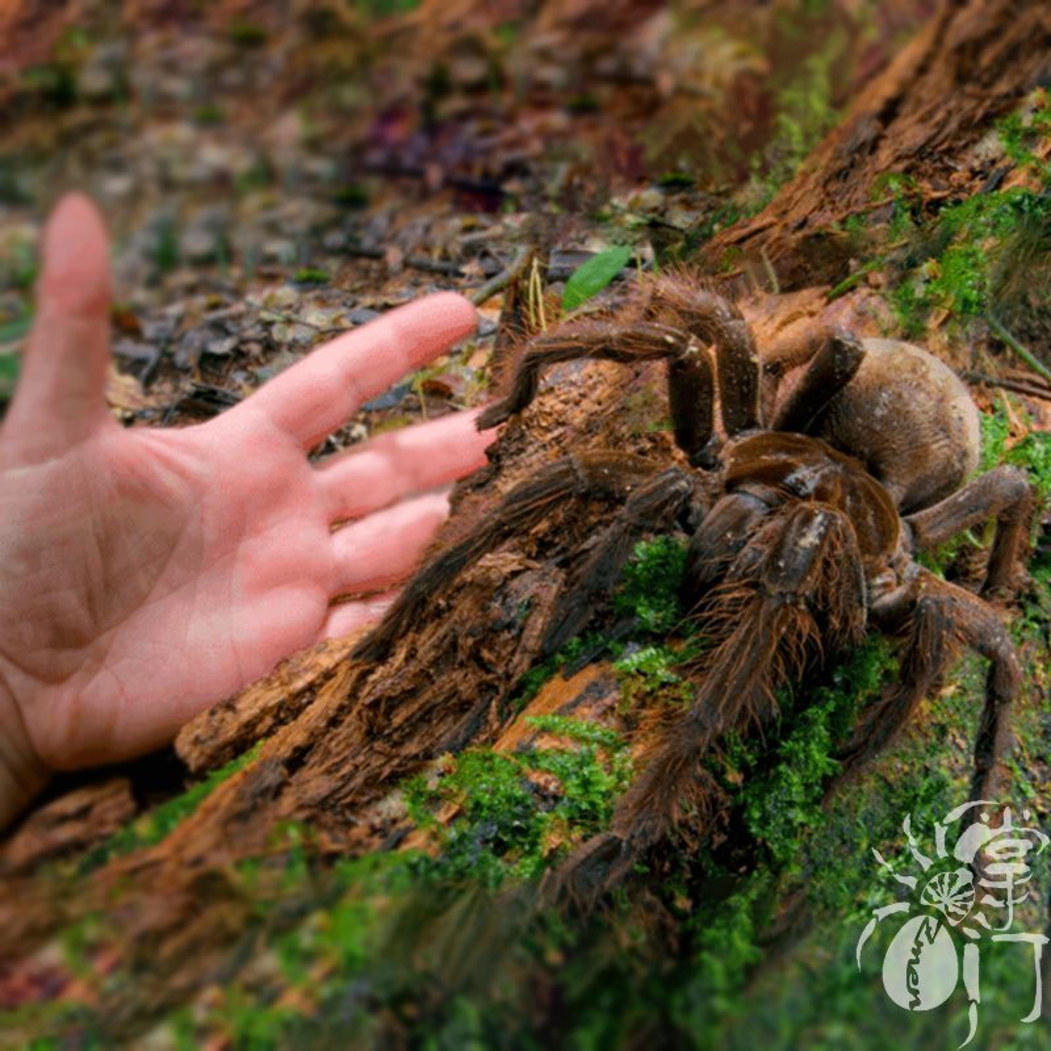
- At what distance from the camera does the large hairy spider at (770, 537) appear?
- 34.4 centimetres
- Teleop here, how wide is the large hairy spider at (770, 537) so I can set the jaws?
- 19.0 centimetres
